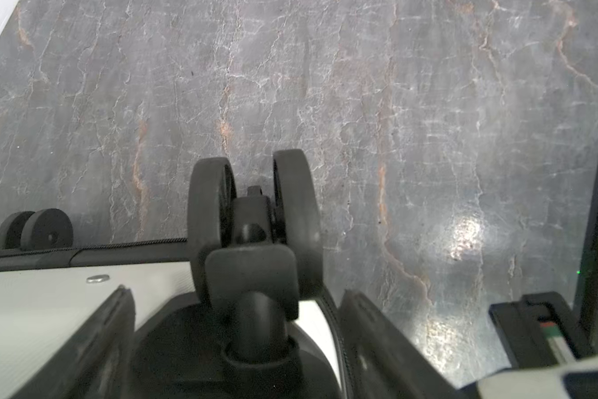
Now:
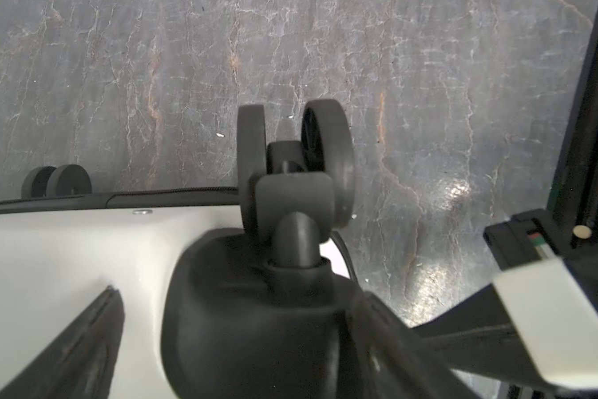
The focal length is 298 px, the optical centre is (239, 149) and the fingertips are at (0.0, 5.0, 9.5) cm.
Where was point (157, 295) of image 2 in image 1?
out of view
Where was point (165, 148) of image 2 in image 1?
[150, 223]
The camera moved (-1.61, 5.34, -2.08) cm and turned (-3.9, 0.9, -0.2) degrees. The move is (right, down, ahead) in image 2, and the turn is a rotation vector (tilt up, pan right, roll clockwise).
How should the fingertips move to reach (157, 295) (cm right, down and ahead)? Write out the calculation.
Same point in image 1: out of view, so can't triangulate
Depth by eye ≈ 10.2 cm
Right of the camera ≈ -2.8 cm
Down from the camera ≈ 4.7 cm
Offset = (right, down, depth) − fingertips = (-2.8, 4.7, 10.2) − (0.0, 5.0, 9.5) = (-2.8, -0.3, 0.7) cm
Is that point where the fingertips would close? maybe
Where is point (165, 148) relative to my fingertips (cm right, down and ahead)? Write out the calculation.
Same point in image 1: (150, 223)
Lens distortion: small, but non-square pixels can throw off triangulation
Depth by eye ≈ 34.1 cm
Right of the camera = (x − centre x) × depth / focal length = (165 − 239) × 34.1 / 298 = -8.5 cm
Down from the camera = (y − centre y) × depth / focal length = (148 − 149) × 34.1 / 298 = -0.1 cm
Offset = (right, down, depth) − fingertips = (-8.5, -0.1, 34.1) − (0.0, 5.0, 9.5) = (-8.5, -5.1, 24.6) cm
Is that point where the fingertips would close? no
